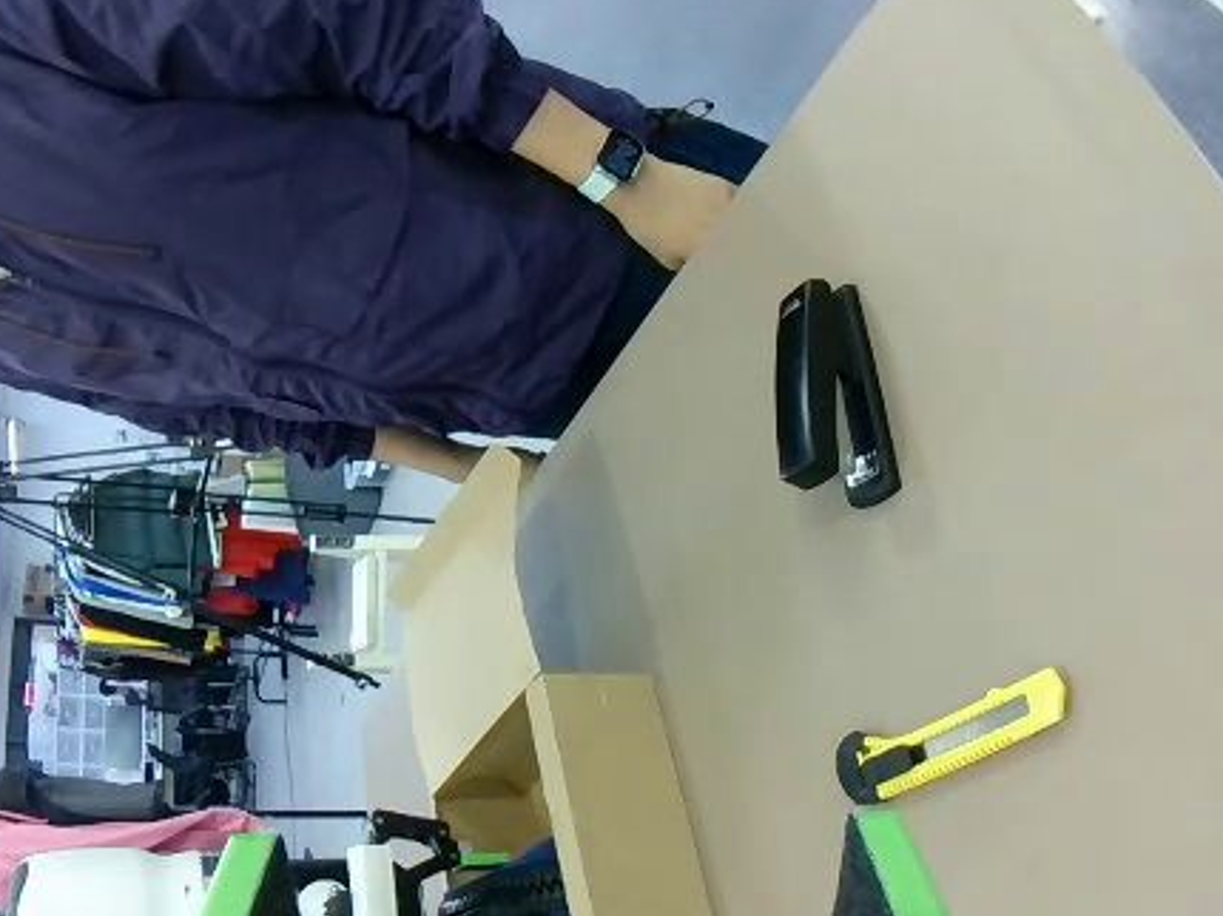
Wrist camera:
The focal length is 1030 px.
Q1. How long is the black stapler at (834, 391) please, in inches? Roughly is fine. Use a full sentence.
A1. The length of the black stapler at (834, 391) is about 5 inches.

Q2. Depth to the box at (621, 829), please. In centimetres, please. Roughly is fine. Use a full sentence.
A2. The z-distance from the camera to the box at (621, 829) is 62 centimetres.

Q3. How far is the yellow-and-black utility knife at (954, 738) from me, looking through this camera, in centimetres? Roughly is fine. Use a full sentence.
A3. From the viewpoint of this photo, the yellow-and-black utility knife at (954, 738) is 44 centimetres away.

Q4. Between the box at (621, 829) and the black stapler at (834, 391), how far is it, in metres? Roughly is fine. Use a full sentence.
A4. The direct distance between the black stapler at (834, 391) and the box at (621, 829) works out to 0.30 metres.

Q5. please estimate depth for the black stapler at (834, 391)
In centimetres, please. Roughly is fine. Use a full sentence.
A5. The range from the camera to the black stapler at (834, 391) is 51 centimetres.

